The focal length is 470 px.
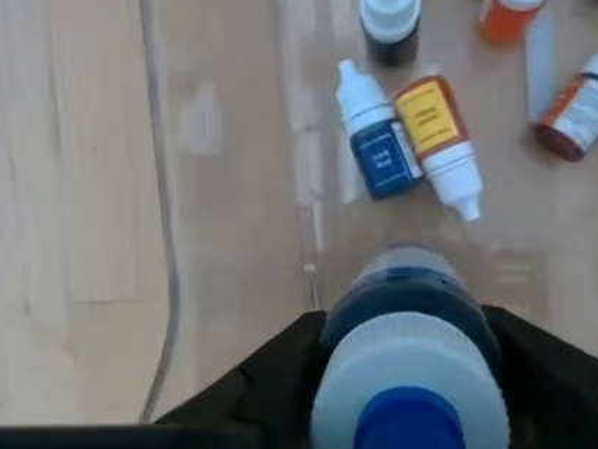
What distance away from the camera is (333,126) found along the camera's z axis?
168 millimetres

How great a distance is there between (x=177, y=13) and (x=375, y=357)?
0.524 ft

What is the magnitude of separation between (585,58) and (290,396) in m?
0.15

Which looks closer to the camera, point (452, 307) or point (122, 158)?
point (452, 307)

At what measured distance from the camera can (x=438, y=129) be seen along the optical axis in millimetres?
140

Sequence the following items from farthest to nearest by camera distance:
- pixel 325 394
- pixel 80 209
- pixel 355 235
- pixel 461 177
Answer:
1. pixel 80 209
2. pixel 355 235
3. pixel 461 177
4. pixel 325 394

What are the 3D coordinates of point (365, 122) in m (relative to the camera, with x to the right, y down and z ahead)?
(0.022, -0.032, 0.149)

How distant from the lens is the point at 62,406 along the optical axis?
7.49 inches

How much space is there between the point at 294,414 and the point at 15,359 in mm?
166

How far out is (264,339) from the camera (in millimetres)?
174

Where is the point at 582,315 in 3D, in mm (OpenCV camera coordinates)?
(99, 31, 151)

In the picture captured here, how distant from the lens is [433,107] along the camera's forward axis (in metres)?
0.14

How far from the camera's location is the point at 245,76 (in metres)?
0.17

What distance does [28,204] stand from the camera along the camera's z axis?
0.19 metres

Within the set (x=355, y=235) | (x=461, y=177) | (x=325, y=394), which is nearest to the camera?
(x=325, y=394)

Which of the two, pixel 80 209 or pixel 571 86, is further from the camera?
pixel 80 209

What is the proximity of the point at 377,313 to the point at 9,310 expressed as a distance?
17.1 centimetres

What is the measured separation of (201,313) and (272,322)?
27 mm

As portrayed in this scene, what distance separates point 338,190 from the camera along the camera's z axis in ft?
0.55

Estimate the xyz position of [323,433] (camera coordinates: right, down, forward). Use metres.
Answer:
(0.004, 0.030, 0.066)

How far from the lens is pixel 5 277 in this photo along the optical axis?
19.4 cm
